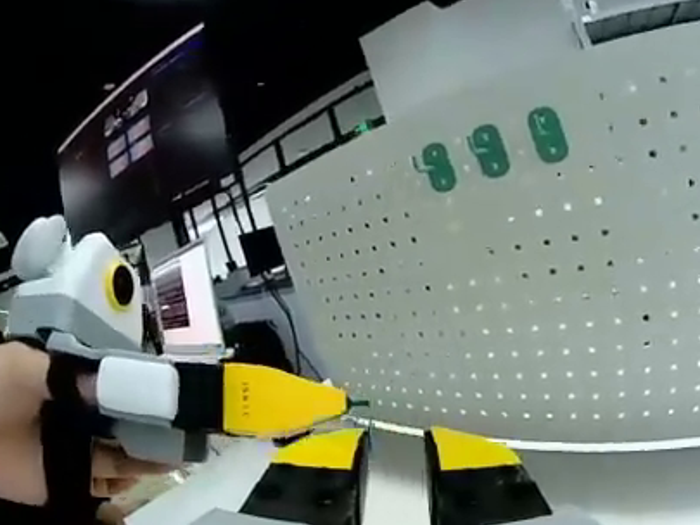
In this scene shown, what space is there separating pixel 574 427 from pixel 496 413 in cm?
8.8

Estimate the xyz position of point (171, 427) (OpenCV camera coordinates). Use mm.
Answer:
(-68, 61, 115)

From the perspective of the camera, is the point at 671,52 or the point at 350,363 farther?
the point at 350,363

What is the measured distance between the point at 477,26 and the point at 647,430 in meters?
3.021

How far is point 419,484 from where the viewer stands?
0.349 meters

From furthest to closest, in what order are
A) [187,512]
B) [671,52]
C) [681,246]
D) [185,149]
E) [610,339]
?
[185,149]
[187,512]
[610,339]
[681,246]
[671,52]

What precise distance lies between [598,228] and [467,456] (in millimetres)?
232

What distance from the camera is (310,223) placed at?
45.1cm

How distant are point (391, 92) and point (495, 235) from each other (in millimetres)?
3037

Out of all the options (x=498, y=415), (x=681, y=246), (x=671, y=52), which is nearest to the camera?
(x=671, y=52)

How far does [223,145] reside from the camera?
59.9 cm

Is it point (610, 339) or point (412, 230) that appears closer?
point (610, 339)

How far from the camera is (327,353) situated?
51.3 centimetres

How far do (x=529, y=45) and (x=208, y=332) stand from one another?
2790 millimetres

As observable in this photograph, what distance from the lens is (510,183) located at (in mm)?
273

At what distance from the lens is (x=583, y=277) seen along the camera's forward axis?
0.827 feet

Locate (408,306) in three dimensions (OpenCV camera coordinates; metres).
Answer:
(0.063, 0.047, 0.386)

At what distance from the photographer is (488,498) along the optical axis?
63mm

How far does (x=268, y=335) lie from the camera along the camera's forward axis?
261.3 centimetres

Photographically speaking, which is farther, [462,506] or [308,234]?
[308,234]

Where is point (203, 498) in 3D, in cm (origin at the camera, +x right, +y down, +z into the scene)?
(-22.1, 33.7, 41.7)

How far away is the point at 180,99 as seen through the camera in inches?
23.99

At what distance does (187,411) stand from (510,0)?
314.7cm
